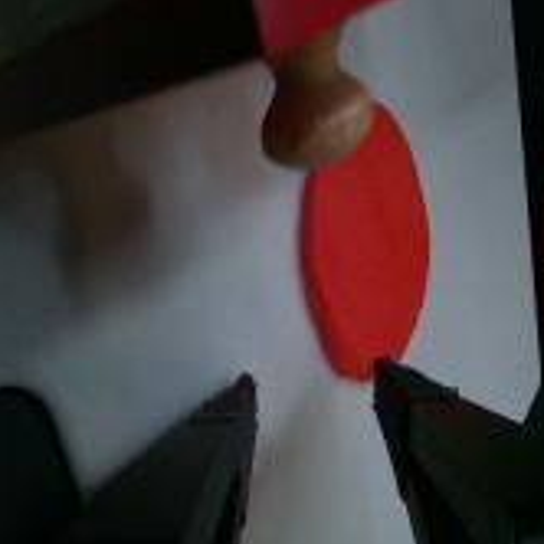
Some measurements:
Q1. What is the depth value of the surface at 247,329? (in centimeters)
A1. Around 15.8cm

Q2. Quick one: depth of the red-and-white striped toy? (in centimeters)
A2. No red-and-white striped toy visible

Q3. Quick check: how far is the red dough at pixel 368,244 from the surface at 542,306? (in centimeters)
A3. Around 25.0cm

